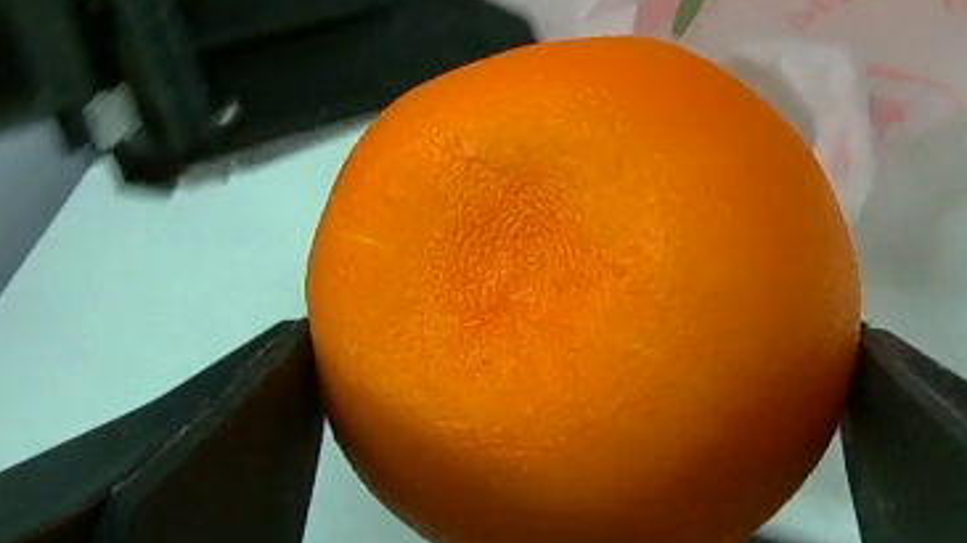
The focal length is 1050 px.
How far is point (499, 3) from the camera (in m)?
0.25
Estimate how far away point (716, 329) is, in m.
0.12
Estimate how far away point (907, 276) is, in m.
0.35
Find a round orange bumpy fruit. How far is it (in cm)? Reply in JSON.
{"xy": [586, 287], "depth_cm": 12.0}
